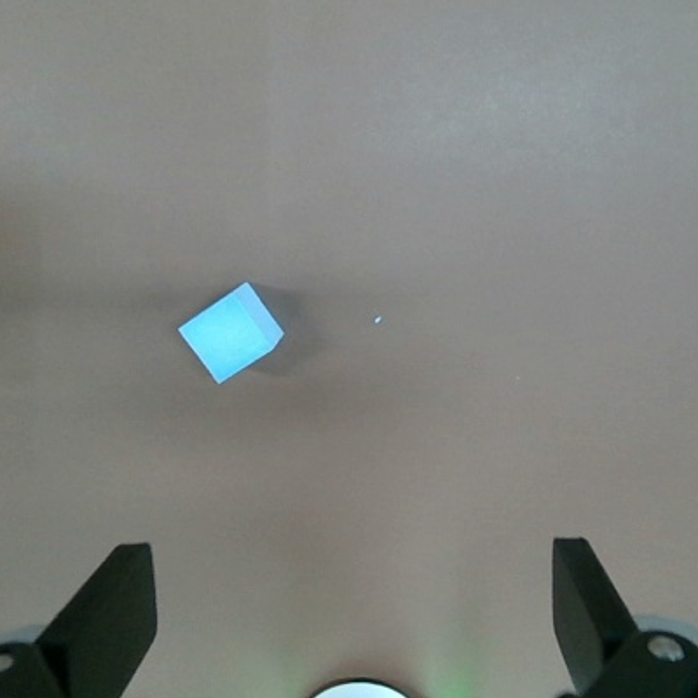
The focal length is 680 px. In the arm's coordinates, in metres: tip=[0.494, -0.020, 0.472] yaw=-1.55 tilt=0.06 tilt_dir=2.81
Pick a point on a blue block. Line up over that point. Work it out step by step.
Blue block: at (238, 330)
Spot straight below the gripper: (392, 283)
Offset right in the image ≈ -0.132 m
Offset up in the image ≈ -0.031 m
Image right, in the arm's axes = (cos(yaw), sin(yaw)) = (cos(-1.55), sin(-1.55)) = (0.021, -1.000)
Image up, in the arm's axes = (-sin(yaw), cos(yaw)) = (1.000, 0.021)
Move = offset right × image right + offset up × image up = -0.132 × (0.021, -1.000) + (-0.031) × (1.000, 0.021) = (-0.034, 0.131) m
Target = tip + move = (0.494, -0.020) + (-0.034, 0.131) = (0.460, 0.111) m
Length of the move = √((-0.034)² + 0.131²) = 0.135 m
Lined up already (within 0.02 m)? 0.135 ≥ 0.02, so no
